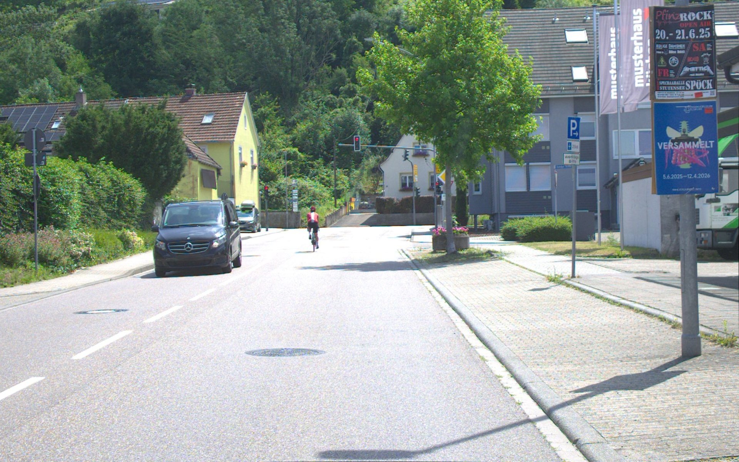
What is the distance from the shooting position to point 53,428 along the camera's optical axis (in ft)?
29.9

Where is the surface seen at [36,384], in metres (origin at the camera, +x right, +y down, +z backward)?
(-2.89, 1.38, -11.55)

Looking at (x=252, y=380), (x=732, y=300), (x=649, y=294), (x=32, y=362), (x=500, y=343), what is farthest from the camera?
(x=649, y=294)

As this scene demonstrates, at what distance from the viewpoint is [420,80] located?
122 ft

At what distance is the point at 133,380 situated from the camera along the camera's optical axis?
38.2 ft

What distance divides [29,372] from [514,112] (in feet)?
82.4

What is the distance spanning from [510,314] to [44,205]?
21.2 meters

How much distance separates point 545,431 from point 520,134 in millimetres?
29460

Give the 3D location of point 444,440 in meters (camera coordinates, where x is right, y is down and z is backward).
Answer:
(0.52, 1.41, -8.76)

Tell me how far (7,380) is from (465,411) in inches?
173

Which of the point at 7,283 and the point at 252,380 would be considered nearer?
the point at 252,380

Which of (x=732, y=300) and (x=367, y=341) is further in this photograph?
(x=732, y=300)

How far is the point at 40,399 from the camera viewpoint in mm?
10638

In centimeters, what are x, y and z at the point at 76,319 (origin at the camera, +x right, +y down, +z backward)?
(-418, 133, -1896)

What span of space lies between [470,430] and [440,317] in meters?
9.39

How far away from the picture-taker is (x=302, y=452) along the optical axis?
8.36 m

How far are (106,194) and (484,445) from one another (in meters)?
37.1

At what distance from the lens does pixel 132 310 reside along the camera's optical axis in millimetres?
20210

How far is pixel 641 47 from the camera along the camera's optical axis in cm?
3555

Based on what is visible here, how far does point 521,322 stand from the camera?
56.2 ft

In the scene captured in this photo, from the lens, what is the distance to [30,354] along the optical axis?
14.2 metres

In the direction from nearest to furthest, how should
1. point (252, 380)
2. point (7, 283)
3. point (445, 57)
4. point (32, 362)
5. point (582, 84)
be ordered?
point (252, 380) < point (32, 362) < point (7, 283) < point (445, 57) < point (582, 84)

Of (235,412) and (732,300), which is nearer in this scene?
(235,412)
